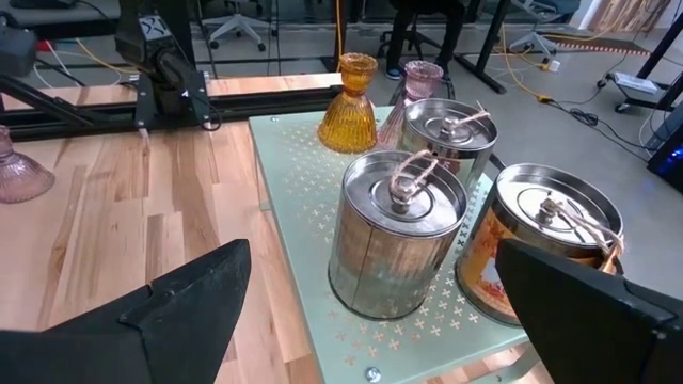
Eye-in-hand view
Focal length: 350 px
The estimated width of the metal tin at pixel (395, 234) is 68 millimetres.
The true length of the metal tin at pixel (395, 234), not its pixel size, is 111 millimetres.
